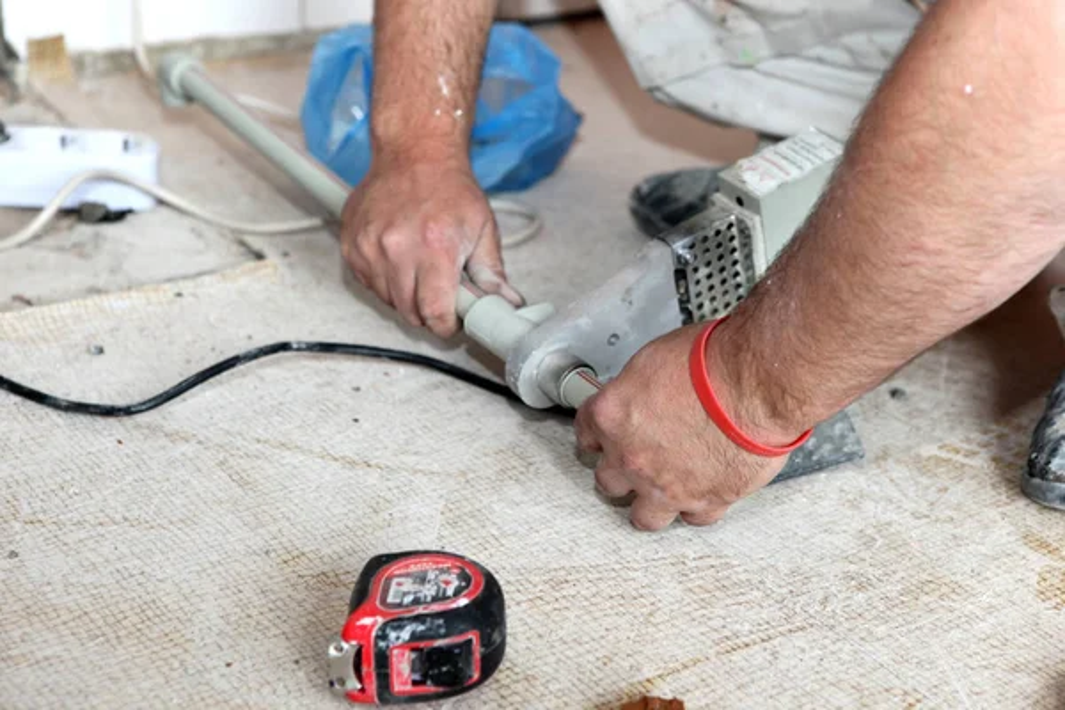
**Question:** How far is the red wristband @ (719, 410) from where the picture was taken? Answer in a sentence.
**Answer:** In camera coordinates, the red wristband @ (719, 410) has a depth of 1.057 metres.

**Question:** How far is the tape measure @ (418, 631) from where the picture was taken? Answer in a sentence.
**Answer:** In camera coordinates, the tape measure @ (418, 631) has a depth of 0.985 metres.

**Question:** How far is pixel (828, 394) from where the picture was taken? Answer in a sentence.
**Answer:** In camera coordinates, pixel (828, 394) has a depth of 1.038 metres.

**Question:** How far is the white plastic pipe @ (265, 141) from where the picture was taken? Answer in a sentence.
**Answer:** In camera coordinates, the white plastic pipe @ (265, 141) has a depth of 1.439 metres.

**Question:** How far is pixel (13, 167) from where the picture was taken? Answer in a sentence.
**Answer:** In camera coordinates, pixel (13, 167) has a depth of 1.427 metres.

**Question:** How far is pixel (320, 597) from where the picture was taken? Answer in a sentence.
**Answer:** In camera coordinates, pixel (320, 597) has a depth of 1.086 metres.

